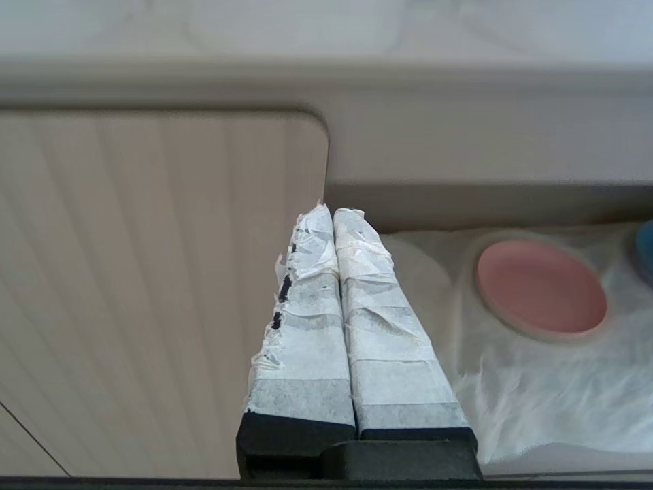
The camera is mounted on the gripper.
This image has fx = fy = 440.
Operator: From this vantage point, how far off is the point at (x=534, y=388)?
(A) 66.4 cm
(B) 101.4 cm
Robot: A
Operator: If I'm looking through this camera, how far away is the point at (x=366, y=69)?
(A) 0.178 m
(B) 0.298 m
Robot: B
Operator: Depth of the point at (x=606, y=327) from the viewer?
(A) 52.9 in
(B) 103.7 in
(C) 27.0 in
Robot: C
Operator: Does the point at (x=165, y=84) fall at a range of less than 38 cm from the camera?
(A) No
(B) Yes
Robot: B
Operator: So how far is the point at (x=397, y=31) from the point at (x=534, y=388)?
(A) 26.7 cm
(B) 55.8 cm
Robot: B
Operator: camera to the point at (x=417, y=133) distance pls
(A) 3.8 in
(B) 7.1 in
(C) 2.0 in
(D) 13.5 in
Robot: D
